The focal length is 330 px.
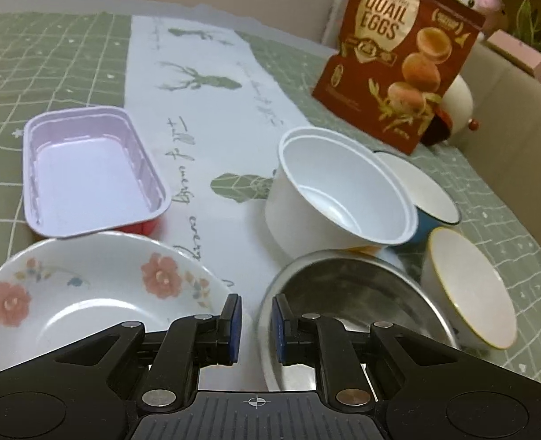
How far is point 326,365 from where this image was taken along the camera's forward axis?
7.4 centimetres

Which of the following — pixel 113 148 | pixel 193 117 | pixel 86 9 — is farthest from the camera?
pixel 86 9

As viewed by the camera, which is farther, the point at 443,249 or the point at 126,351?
the point at 443,249

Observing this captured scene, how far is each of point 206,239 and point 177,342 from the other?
182mm

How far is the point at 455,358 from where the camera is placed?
7.0 cm

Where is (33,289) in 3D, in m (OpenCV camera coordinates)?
(-0.143, 0.042, 0.160)

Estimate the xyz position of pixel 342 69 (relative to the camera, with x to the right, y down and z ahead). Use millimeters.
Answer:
(139, -283, 572)

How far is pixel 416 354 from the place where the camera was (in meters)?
0.079

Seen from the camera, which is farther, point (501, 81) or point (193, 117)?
point (501, 81)

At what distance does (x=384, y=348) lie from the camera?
81 millimetres

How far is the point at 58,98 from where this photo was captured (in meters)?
0.325

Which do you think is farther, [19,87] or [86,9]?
[86,9]

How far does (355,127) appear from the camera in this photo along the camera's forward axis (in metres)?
0.587

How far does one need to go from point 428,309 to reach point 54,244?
27.3cm

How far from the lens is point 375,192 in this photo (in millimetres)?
321

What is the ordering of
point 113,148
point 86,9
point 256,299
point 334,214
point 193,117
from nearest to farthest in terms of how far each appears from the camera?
1. point 256,299
2. point 113,148
3. point 334,214
4. point 193,117
5. point 86,9

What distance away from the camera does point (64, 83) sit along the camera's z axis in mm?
350

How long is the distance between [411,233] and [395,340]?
186 millimetres

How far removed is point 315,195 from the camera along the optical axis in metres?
0.350

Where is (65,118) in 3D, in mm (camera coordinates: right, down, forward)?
(-199, -101, 269)

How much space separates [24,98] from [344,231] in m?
0.393

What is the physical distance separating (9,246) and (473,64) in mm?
1023

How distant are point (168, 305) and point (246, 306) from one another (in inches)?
2.26
